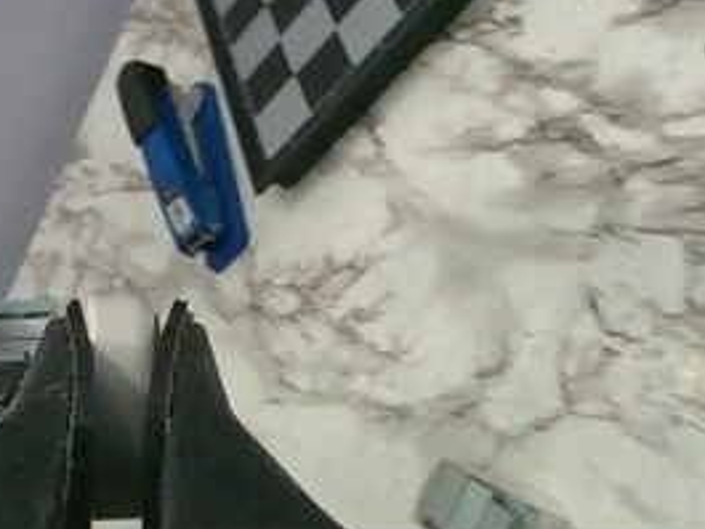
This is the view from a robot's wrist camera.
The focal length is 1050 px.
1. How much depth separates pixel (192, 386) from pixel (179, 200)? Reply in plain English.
It's 47.3 centimetres farther away.
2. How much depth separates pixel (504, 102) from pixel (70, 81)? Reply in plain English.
It's 35.3 centimetres farther away.
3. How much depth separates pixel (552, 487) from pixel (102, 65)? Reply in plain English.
It's 44.9 centimetres farther away.
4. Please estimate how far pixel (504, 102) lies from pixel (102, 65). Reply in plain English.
The distance is about 46.8 centimetres.
